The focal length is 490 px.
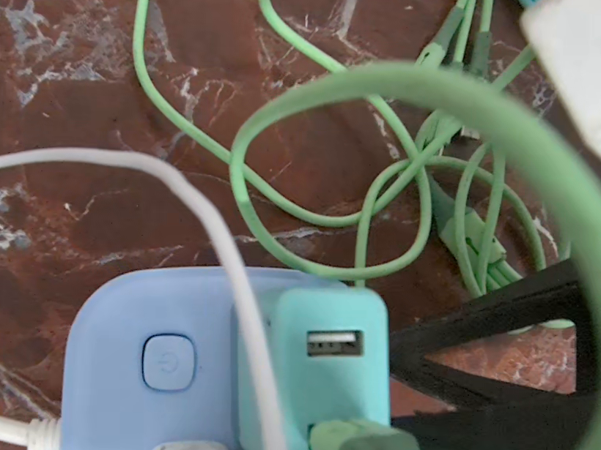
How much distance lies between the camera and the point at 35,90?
0.162 metres

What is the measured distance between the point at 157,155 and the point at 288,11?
0.239 ft

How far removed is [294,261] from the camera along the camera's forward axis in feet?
0.591

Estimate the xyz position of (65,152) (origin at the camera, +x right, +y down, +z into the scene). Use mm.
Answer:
(-81, -23, 162)

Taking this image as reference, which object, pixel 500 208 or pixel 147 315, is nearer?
pixel 147 315

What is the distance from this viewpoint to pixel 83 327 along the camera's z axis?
11.8 cm

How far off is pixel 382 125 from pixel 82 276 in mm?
126

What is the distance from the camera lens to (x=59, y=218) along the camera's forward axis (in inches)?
6.23

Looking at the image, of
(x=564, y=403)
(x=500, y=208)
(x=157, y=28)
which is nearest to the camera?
(x=564, y=403)

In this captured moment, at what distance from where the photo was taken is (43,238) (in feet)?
0.510

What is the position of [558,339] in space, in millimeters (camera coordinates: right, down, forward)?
(103, 46, 222)

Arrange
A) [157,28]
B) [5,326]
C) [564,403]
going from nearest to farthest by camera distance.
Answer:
[564,403]
[5,326]
[157,28]

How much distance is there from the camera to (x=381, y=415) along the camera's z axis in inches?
4.18

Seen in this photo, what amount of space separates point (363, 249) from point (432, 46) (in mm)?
78

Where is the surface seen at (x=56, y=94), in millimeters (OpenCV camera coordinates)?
(-84, -42, 164)

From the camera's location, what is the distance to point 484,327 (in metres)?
0.162

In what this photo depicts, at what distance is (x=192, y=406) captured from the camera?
12.0 centimetres

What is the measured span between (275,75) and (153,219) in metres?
0.069

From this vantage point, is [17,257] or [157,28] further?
[157,28]

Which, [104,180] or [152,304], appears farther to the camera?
[104,180]

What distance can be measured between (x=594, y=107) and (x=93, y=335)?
0.370ft

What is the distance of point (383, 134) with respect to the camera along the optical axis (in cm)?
20.6

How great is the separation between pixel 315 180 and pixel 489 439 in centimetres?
10.8
